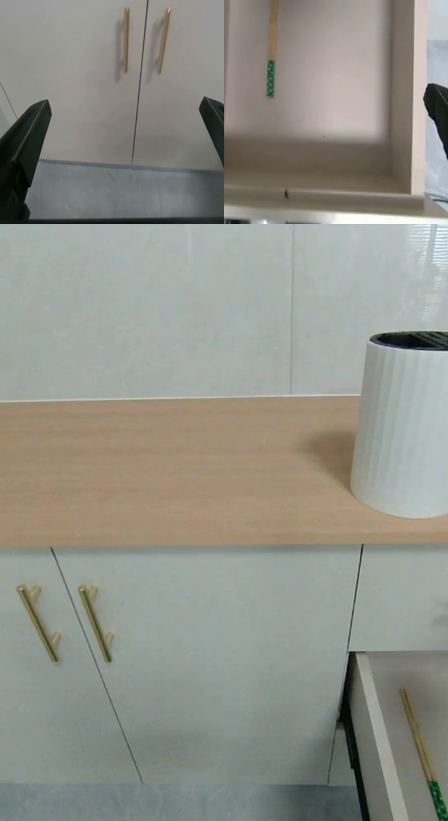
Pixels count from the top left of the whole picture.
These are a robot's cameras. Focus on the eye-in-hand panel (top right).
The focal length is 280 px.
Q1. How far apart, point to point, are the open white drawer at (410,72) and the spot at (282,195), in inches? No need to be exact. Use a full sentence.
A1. The real-world distance between the open white drawer at (410,72) and the spot at (282,195) is approximately 10 inches.

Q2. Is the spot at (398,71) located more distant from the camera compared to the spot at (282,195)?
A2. yes

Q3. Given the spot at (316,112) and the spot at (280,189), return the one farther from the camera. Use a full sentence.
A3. As for the spot at (316,112) and the spot at (280,189), the farther away is the spot at (316,112).

